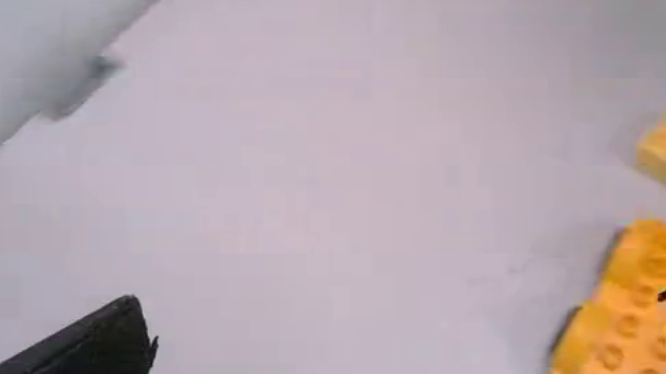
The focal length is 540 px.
How far forward of the tool tip is the small grey bracket at (97, 70), along the tool axis? No need to be exact.
=> 34 cm.
Does the small grey bracket at (97, 70) lie left or right of the jaws?
=> Left.
